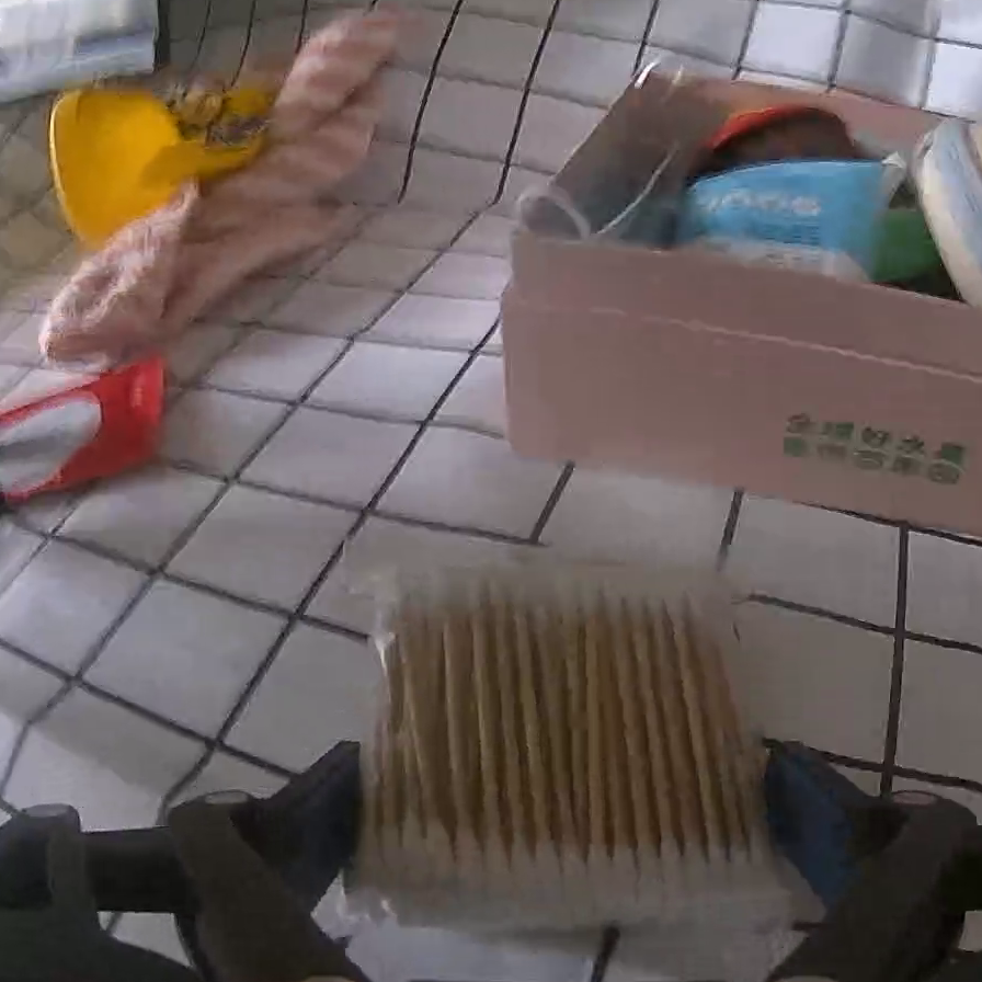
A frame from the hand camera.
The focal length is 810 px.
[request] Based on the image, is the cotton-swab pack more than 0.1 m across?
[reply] No
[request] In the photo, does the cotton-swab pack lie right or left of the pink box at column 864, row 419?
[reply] Left
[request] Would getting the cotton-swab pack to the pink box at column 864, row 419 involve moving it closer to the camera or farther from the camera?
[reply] Farther
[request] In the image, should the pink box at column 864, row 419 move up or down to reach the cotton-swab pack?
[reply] Down
